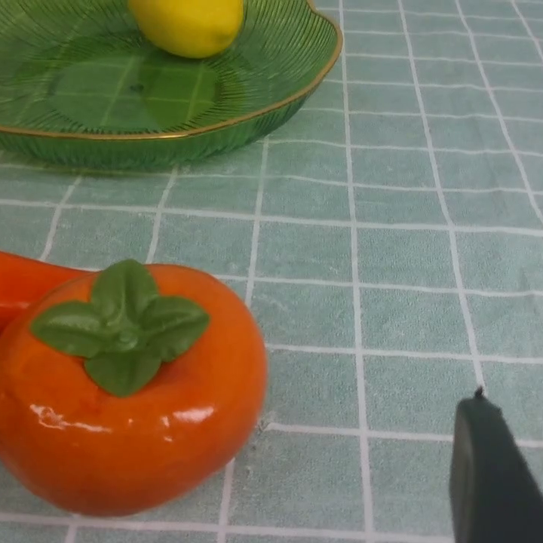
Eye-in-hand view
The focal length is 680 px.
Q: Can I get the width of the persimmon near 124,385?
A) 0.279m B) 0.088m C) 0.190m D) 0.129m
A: B)
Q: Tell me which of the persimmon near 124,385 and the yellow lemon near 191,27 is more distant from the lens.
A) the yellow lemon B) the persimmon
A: A)
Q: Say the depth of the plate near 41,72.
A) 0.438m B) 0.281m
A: A)
